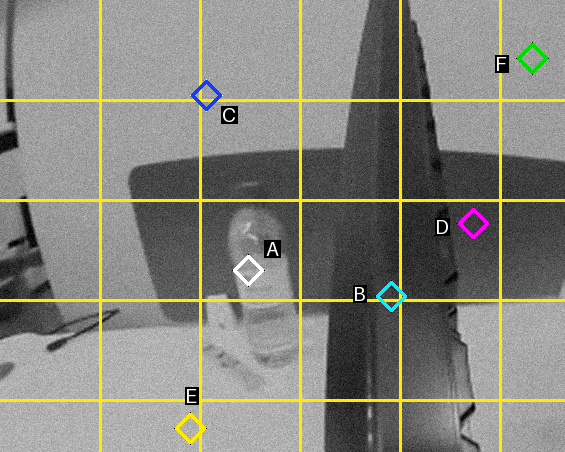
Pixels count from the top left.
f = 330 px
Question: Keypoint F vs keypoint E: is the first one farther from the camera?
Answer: Yes.

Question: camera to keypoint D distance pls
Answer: Somewhere near 44.5 centimeters.

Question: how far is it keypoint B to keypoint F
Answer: Around 84.4 centimeters.

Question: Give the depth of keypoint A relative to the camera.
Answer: The camera is 39.3 centimeters from keypoint A.

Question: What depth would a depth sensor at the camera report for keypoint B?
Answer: Roughly 7.7 centimeters from the viewpoint.

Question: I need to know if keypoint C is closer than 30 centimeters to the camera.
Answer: No.

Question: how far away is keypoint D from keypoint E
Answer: Roughly 45.9 centimeters in a straight line.

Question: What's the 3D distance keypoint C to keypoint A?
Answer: That's roughly 51.4 centimeters.

